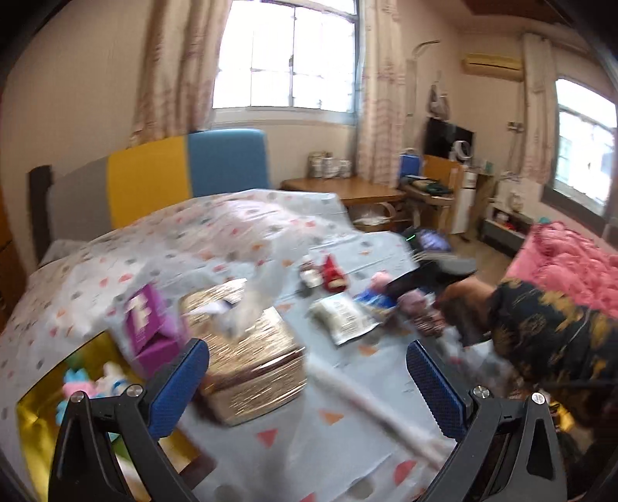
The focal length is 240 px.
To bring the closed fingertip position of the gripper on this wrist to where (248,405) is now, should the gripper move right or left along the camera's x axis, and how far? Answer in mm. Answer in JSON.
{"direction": "left", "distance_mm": 65}

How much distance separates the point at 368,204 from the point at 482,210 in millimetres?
2038

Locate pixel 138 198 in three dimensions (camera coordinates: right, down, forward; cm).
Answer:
(-70.1, -29.9, 77.3)

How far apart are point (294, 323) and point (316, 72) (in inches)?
64.25

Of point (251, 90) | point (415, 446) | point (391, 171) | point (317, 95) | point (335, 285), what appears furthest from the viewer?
point (391, 171)

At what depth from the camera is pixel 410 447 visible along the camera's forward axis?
0.684 ft

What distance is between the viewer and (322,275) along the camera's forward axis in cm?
50.1

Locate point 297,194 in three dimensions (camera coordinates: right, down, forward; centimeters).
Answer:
(-3.7, -29.5, 90.2)

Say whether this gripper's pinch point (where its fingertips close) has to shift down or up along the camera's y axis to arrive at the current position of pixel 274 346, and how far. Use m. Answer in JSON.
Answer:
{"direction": "down", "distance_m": 0.046}

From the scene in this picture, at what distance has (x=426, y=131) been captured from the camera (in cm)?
176.4

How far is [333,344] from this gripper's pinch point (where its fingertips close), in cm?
25.8

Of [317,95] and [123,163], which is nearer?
[123,163]

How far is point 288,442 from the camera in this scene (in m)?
0.23

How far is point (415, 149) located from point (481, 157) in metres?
1.19

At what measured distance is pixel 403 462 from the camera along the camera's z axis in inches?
7.61

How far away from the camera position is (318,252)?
62.8 cm

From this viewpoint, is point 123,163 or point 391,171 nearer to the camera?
point 123,163

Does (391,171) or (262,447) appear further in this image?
(391,171)

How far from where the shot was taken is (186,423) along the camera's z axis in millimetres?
229

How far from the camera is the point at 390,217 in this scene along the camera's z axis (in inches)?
48.83

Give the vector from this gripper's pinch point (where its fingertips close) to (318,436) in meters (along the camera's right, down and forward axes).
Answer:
(0.014, 0.164, 0.104)

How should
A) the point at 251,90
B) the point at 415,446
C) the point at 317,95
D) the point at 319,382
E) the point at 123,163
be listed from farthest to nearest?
the point at 317,95, the point at 251,90, the point at 123,163, the point at 319,382, the point at 415,446

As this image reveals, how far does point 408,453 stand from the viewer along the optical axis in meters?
0.20

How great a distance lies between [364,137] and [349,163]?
0.709ft

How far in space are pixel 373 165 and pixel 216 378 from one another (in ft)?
5.17

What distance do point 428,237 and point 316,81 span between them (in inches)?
59.62

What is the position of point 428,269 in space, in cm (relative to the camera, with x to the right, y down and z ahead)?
(17.3, -0.1, 30.7)
